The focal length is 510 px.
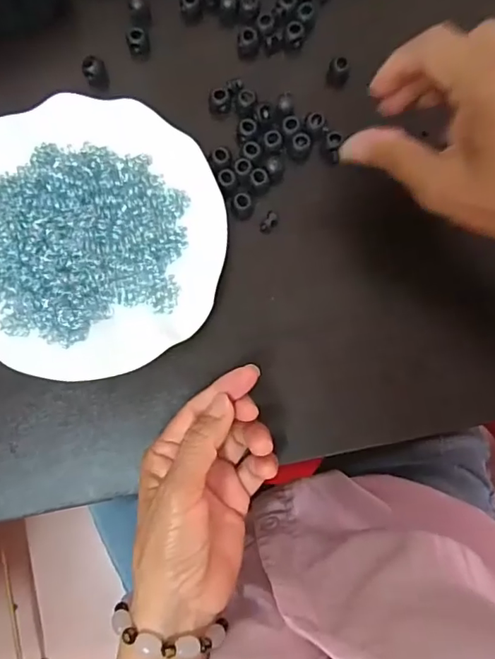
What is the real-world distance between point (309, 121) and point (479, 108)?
128mm

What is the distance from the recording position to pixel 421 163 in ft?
0.925

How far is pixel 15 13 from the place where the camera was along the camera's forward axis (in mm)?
359

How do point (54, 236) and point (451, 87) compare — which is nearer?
point (451, 87)

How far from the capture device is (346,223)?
0.373 meters

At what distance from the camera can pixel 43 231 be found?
0.326m

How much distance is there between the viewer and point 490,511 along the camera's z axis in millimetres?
528

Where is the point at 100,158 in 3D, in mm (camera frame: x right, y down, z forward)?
(-101, -115, 341)

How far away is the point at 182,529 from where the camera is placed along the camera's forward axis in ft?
0.867

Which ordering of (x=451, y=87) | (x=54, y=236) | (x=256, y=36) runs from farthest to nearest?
(x=256, y=36), (x=54, y=236), (x=451, y=87)

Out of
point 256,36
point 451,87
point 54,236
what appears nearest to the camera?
point 451,87

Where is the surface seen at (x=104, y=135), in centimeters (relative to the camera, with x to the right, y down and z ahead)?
(-9.9, -13.2, 34.5)

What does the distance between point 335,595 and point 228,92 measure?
329mm

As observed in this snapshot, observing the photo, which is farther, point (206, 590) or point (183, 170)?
point (183, 170)

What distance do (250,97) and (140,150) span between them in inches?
3.39

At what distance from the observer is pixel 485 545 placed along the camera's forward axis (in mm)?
385

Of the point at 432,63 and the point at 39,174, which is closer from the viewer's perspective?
the point at 432,63

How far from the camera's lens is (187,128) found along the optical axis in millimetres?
370

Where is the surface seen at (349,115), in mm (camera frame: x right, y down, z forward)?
(70, -152, 371)

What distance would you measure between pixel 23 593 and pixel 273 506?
31.02 inches

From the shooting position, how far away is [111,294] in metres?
0.335

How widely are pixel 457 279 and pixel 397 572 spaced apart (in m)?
0.205

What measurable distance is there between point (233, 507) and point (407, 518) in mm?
159
